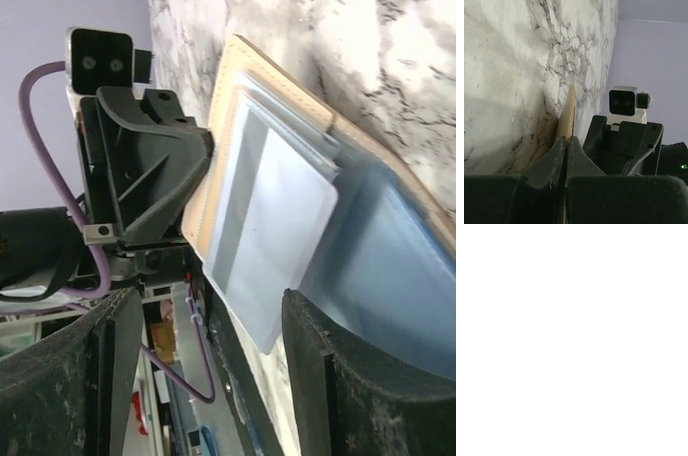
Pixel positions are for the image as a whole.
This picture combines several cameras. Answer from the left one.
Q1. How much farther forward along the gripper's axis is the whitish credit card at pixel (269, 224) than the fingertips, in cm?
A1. Close to 2.2 centimeters.

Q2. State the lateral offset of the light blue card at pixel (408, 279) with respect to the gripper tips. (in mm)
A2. 54 millimeters to the right, more or less.

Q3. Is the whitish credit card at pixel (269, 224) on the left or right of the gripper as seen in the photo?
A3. I'm going with right.

